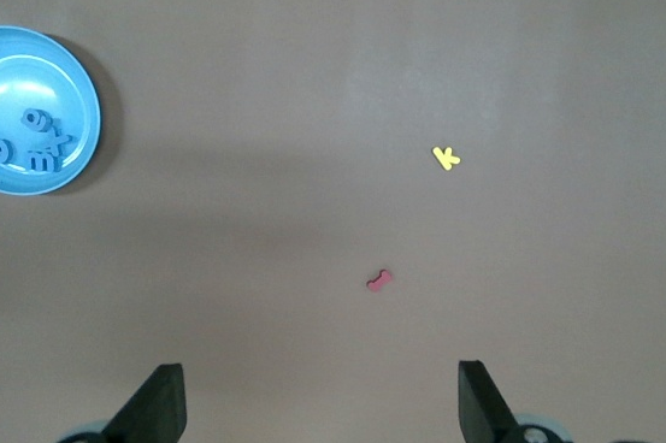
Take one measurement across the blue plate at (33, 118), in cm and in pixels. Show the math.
True size ≈ 19.3 cm
Edge pixels: (33, 31), (33, 194)
Size in the image = 194 - 31 = 163 px
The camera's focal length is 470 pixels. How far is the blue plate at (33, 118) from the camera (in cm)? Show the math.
Depth = focal length × true size / size in the image = 470 × 19.3 / 163 = 55.7 cm
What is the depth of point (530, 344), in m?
0.645
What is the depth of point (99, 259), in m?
0.606
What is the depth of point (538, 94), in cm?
59.2
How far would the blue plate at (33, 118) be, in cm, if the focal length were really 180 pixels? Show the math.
Depth = focal length × true size / size in the image = 180 × 19.3 / 163 = 21.3 cm
